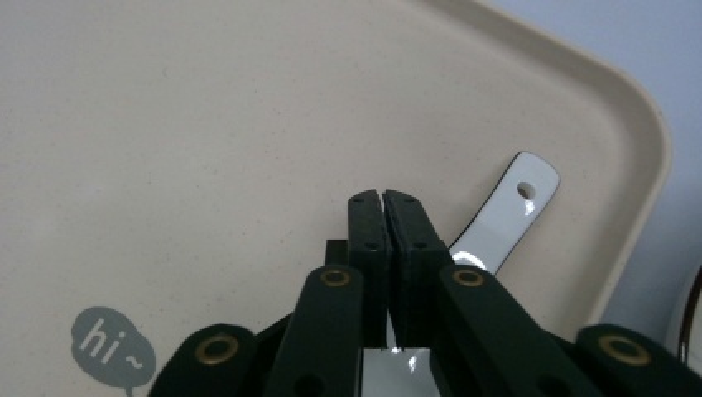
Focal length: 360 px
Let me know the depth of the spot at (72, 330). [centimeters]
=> 11.3 cm
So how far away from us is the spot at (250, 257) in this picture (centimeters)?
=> 12.0 cm
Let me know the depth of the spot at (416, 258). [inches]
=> 2.8 in
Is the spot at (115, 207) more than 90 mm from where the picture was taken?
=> yes
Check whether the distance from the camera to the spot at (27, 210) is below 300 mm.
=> yes
